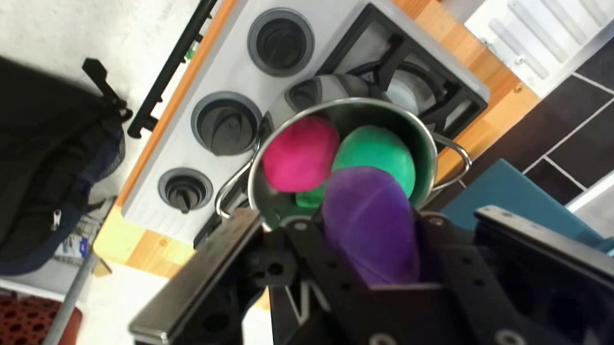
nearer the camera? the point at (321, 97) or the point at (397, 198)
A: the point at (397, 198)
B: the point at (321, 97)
A
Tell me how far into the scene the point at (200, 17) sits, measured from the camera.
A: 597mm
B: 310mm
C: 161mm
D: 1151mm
B
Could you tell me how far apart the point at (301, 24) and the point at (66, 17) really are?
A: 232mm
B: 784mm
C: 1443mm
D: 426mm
B
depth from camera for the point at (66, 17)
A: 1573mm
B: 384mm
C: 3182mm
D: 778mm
D
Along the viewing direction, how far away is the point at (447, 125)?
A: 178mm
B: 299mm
B
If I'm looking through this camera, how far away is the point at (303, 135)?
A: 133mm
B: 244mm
B
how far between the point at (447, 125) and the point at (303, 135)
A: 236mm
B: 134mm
B
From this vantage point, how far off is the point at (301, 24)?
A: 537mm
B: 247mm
B
